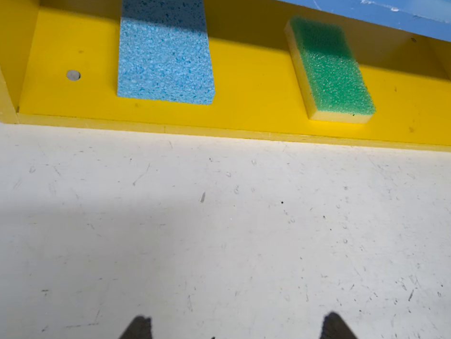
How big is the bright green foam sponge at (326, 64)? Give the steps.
Physical span ≈ 11.2 cm
Edges: (314, 21), (344, 122)
Span in pixels = sqrt((344 - 314)^2 + (122 - 21)^2) = 105 px
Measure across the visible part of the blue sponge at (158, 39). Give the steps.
Physical span ≈ 7.3 cm
Edges: (120, 37), (208, 42)
Span in pixels = sqrt((208 - 120)^2 + (42 - 37)^2) = 88 px
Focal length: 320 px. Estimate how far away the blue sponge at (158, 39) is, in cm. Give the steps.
Depth = focal length * physical span / span in pixels = 320 * 7.3 / 88 = 26.5 cm
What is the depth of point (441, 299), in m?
0.28
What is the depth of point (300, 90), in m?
0.33
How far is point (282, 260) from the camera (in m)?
0.24
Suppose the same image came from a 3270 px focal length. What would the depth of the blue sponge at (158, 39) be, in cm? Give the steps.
Depth = focal length * physical span / span in pixels = 3270 * 7.3 / 88 = 271.3 cm
